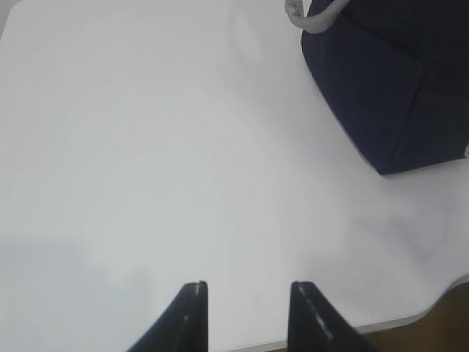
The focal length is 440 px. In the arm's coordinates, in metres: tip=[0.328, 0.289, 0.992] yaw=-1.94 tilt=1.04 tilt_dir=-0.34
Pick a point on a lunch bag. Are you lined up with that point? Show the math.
Lunch bag: pixel (400, 80)
Spot straight below the gripper: below the image
Error right in the image ≈ 0.112 m
Error up in the image ≈ 0.225 m
Image right, in the arm's axes = (cos(yaw), sin(yaw)) = (cos(-1.94), sin(-1.94)) = (-0.361, -0.933)
Image up, in the arm's axes = (-sin(yaw), cos(yaw)) = (0.933, -0.361)
Move = error right · image right + error up · image up = 0.112 · (-0.361, -0.933) + 0.225 · (0.933, -0.361) = (0.169, -0.186) m
Goal = tip + move = (0.328, 0.289) + (0.169, -0.186) = (0.497, 0.103) m
Length of the move = √(0.169² + (-0.186)²) = 0.251 m
Lined up (within 0.02 m)? 0.251 ≥ 0.02, so no
